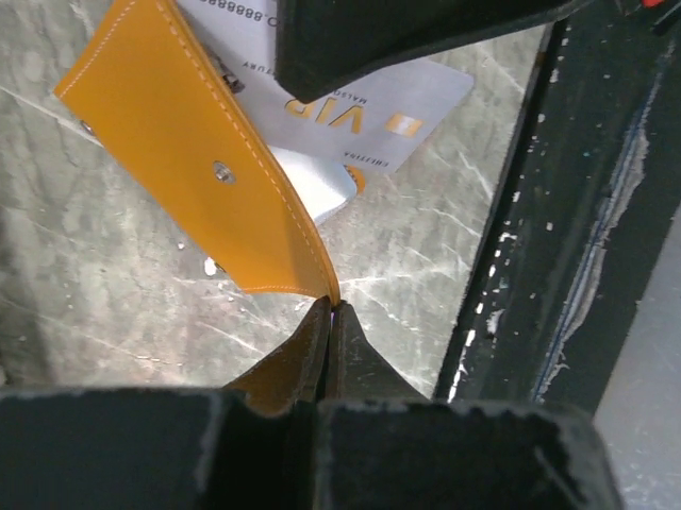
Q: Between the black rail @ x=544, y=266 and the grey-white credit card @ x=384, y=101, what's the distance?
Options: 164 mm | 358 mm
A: 164 mm
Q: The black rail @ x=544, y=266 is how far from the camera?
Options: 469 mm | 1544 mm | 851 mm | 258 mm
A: 258 mm
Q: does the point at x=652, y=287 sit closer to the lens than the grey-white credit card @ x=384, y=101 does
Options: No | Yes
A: No
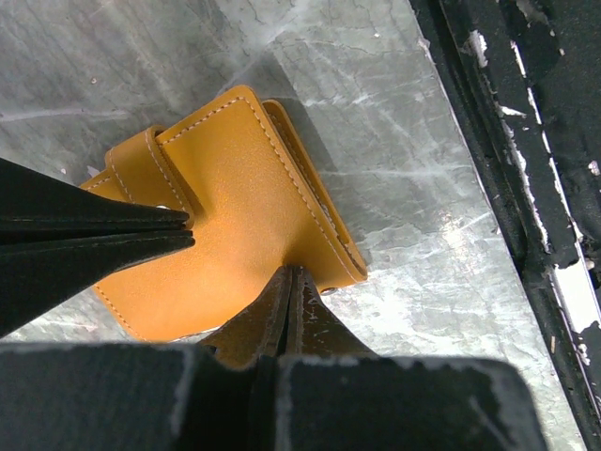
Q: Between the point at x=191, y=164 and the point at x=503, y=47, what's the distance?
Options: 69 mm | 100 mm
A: 100 mm
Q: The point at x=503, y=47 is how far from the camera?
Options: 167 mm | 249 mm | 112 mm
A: 112 mm
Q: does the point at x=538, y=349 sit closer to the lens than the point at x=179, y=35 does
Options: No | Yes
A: No
